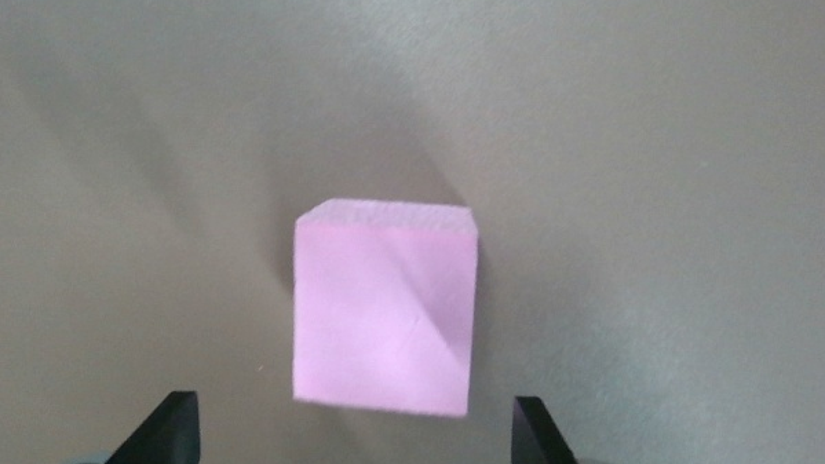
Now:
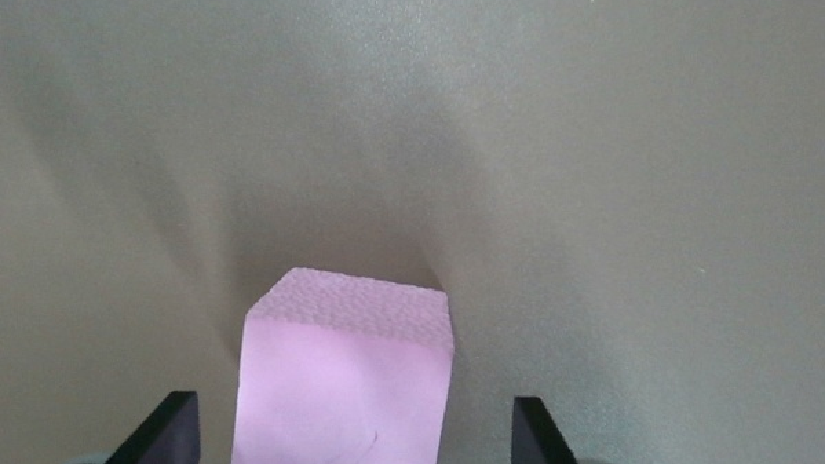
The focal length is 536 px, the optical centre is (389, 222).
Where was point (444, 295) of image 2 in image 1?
[467, 208]
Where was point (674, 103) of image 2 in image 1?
[663, 11]
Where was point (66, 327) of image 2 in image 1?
[138, 274]
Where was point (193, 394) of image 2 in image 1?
on the gripper
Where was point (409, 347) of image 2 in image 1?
[439, 237]
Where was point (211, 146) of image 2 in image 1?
[248, 98]
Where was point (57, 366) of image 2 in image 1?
[133, 310]
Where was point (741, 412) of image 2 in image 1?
[754, 293]
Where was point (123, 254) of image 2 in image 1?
[180, 203]
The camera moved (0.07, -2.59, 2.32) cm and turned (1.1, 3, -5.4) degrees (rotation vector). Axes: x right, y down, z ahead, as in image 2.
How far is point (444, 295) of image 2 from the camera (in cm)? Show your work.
In image 1: (467, 208)
Lens distortion: small
Corrected for the turn = (467, 208) rotated by (-1.1, -3, 5.4) degrees = (439, 224)
Shift in y = 224 - 295 = -71 px
Pixels from centre = 224 - 222 = 2 px
Depth = (focal length × move down - pixels from centre × move ahead) / shift = (536 × (-2.59) - 2 × 2.32) / (-71) = (-1388.24 - 4.64) / (-71) = -1392.88 / (-71) = 19.6 cm
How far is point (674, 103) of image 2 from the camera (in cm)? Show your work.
In image 1: (663, 11)
Lens distortion: small
Corrected for the turn = (663, 11) rotated by (-1.1, -3, 5.4) degrees = (644, 52)
Shift in y = 52 - 103 = -51 px
Pixels from centre = 52 - 222 = -170 px
Depth = (focal length × move down - pixels from centre × move ahead) / shift = (536 × (-2.59) - (-170) × 2.32) / (-51) = (-1388.24 - (-394.4)) / (-51) = -993.84 / (-51) = 19.5 cm
